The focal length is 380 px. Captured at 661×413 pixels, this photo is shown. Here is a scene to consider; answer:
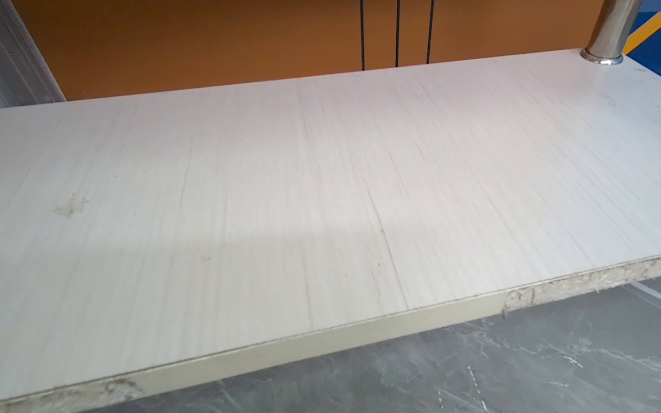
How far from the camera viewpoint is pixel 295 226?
17.2cm

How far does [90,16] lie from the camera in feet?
1.352

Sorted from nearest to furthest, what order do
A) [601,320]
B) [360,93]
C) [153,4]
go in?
[601,320], [360,93], [153,4]

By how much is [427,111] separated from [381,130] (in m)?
0.037

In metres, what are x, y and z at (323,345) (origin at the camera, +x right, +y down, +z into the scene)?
(-0.002, 0.048, 0.136)

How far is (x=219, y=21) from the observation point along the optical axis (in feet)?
1.348

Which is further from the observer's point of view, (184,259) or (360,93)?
(360,93)

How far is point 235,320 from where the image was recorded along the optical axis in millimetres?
139

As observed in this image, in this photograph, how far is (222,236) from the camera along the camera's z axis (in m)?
0.171

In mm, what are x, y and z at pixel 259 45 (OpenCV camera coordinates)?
(-69, -154, 423)

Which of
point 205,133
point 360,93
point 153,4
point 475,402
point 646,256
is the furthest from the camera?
point 153,4

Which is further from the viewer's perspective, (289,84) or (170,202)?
(289,84)

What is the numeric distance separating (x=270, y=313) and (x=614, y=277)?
0.462 ft

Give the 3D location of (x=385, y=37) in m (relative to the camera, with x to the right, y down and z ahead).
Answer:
(0.062, -0.167, 0.417)

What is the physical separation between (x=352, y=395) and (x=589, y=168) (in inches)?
6.42

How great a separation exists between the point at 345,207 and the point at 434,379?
3.62 inches

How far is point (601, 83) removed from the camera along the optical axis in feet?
0.819

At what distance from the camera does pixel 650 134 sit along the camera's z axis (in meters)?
0.200

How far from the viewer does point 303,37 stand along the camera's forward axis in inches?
16.48

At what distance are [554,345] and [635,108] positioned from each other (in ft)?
0.504

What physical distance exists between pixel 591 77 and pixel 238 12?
324 millimetres

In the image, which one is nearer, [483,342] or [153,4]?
[483,342]

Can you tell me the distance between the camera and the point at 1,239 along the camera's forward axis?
183 millimetres
